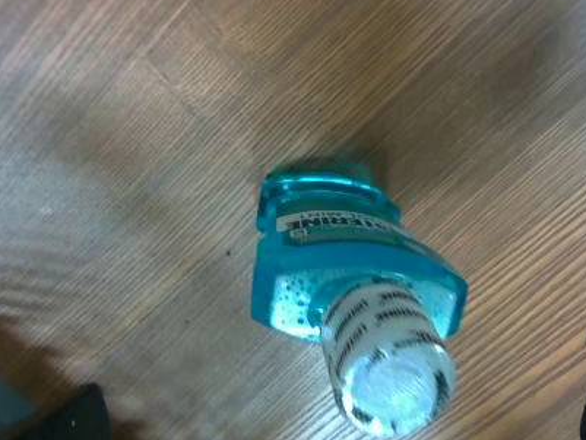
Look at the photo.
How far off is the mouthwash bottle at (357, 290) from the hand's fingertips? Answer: approx. 4.4 centimeters
